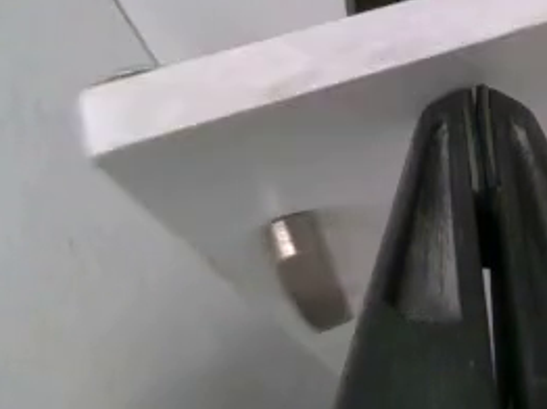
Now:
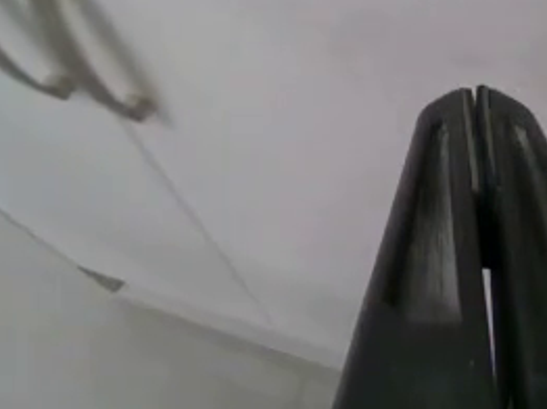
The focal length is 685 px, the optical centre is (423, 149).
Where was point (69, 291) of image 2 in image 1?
hidden
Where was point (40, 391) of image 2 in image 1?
[127, 214]
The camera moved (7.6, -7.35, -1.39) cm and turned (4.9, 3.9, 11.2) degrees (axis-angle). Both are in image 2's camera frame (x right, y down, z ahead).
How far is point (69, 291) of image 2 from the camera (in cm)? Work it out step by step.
In image 1: hidden, so can't triangulate
Depth ~ 97.6 cm
